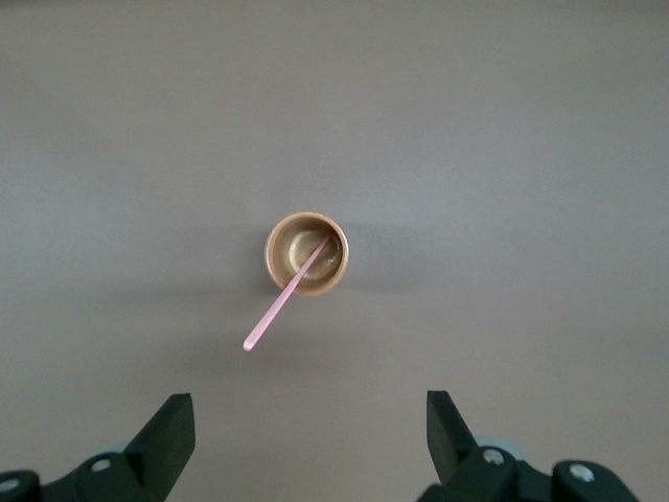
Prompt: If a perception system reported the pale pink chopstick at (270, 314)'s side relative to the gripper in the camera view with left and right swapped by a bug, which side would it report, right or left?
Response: Right

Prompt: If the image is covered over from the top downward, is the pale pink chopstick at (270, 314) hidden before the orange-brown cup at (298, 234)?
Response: No

